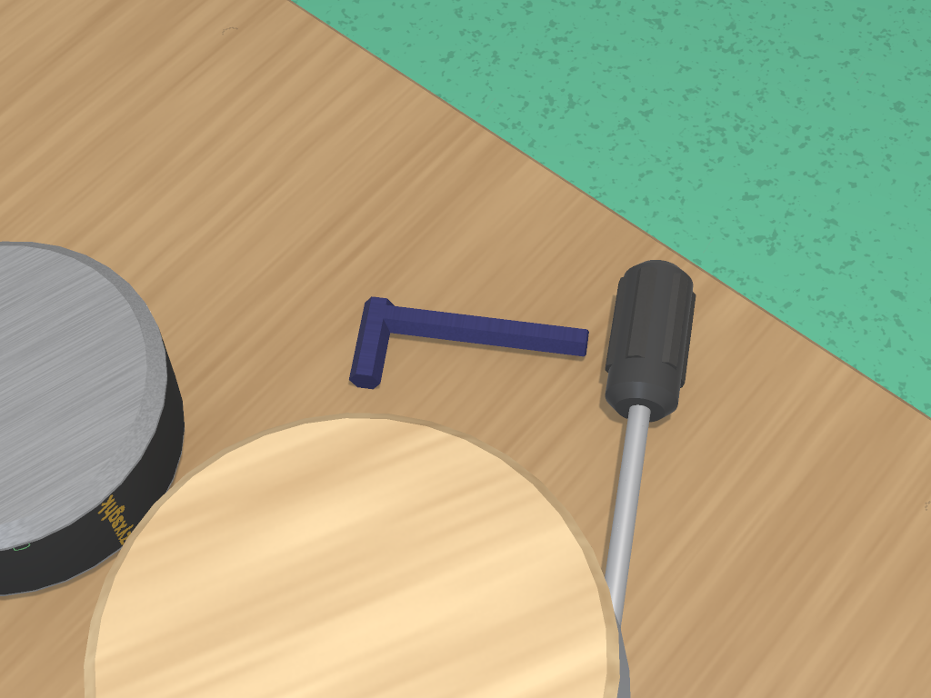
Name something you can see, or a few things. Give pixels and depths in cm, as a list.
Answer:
- hex key (452, 329): 39.5 cm

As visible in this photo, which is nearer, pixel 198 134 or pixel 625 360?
pixel 625 360

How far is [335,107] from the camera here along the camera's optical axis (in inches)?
17.35

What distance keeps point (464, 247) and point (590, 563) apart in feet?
0.674

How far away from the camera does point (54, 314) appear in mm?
364

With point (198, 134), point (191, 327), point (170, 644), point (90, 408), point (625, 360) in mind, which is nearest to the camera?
point (170, 644)

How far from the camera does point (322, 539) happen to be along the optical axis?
22.1 centimetres

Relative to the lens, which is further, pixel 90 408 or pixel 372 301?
pixel 372 301

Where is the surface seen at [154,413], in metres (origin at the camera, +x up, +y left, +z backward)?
(-0.015, 0.074, -0.353)

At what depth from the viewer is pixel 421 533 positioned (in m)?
0.222

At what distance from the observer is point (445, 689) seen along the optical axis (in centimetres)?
21.0

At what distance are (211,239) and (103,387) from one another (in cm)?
7.6

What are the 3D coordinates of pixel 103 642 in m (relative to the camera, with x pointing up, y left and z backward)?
(-0.042, 0.052, -0.213)

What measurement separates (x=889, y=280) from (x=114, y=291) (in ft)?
3.159

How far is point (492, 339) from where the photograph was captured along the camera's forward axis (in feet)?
1.295

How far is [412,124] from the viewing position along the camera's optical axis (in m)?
0.438

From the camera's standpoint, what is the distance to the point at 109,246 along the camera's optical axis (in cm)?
41.6

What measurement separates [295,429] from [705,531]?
6.68 inches
